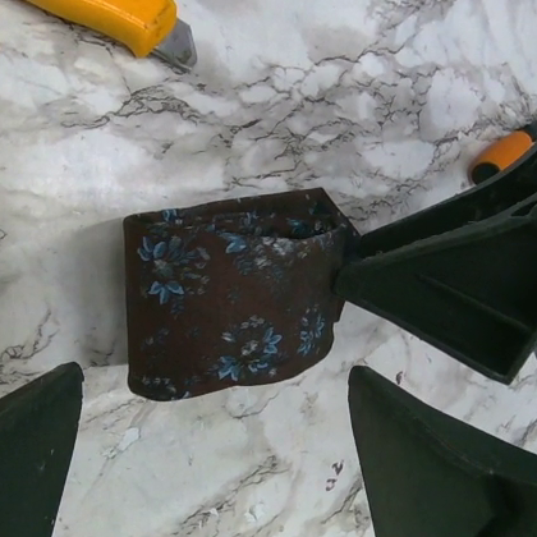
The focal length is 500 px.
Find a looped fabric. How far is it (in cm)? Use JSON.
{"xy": [234, 306], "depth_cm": 18.6}
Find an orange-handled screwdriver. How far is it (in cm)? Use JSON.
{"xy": [504, 152], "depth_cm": 37.5}
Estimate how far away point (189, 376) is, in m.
0.192
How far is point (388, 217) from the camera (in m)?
0.331
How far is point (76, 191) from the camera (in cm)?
21.0
